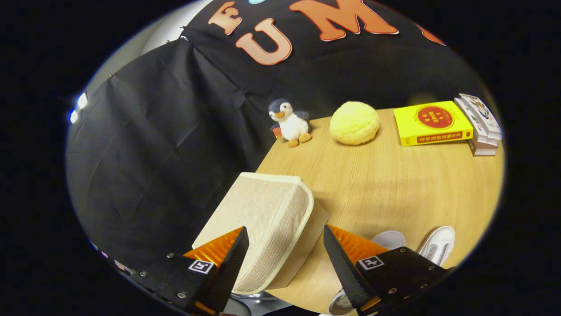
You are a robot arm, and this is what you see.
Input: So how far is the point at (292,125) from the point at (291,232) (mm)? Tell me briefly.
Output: The distance is about 475 millimeters.
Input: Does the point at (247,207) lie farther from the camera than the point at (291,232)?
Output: yep
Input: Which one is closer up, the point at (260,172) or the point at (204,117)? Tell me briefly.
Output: The point at (260,172), by the look of it.
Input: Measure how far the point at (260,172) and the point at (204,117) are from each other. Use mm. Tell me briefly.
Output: About 600 millimeters apart.
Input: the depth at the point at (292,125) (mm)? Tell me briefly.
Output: Around 588 millimeters.
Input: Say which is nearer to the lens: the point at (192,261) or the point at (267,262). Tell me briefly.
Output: The closer one is the point at (192,261).
